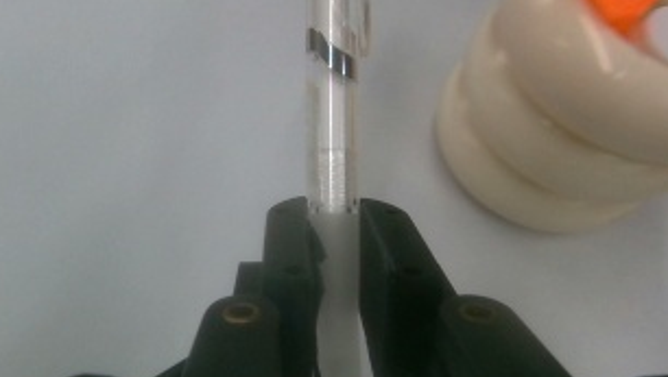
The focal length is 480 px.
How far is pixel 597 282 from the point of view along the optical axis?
0.749ft

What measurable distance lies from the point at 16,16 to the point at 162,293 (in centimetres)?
16.9

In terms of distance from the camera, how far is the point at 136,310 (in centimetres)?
18.6

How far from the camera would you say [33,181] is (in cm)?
20.0

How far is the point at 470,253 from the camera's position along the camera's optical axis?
0.731ft

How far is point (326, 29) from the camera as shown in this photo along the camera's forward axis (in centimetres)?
9.3

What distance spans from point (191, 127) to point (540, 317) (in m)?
0.18

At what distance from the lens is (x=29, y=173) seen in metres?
0.20

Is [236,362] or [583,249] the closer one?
[236,362]

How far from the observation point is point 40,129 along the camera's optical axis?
21.1 cm

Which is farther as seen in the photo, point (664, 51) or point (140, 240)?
point (140, 240)

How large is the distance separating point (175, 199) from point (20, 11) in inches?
5.39

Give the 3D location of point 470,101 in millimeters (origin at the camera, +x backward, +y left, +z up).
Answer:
(-203, -55, 36)

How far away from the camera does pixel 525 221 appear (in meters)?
0.22

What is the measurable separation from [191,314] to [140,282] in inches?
1.01

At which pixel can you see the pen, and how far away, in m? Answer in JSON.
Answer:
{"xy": [332, 112], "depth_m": 0.092}

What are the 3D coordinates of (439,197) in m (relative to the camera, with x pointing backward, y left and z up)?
(-0.233, -0.050, -0.004)

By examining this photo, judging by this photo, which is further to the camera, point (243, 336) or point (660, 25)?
point (660, 25)
